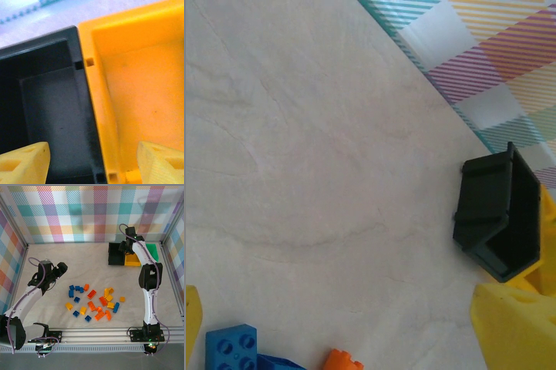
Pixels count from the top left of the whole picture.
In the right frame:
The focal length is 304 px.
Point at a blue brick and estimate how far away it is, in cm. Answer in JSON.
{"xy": [231, 349], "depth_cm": 20.8}
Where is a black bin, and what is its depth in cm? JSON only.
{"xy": [498, 212], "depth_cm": 40.4}
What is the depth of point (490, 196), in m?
0.432
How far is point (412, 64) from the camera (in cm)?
46.8
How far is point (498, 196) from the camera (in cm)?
42.0
